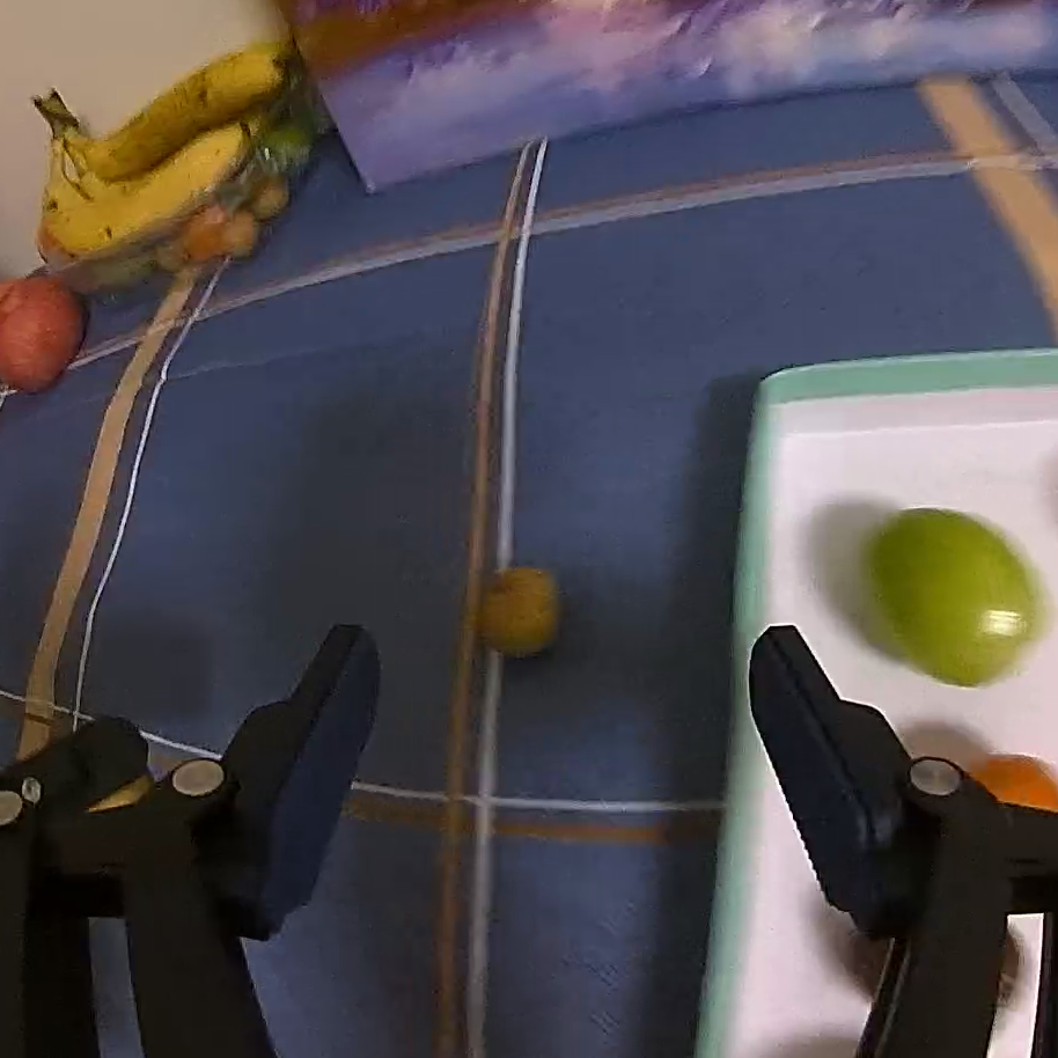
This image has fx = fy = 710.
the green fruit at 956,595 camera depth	0.137 metres
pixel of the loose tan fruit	519,610
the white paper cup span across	No white paper cup visible
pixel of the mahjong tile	Not visible
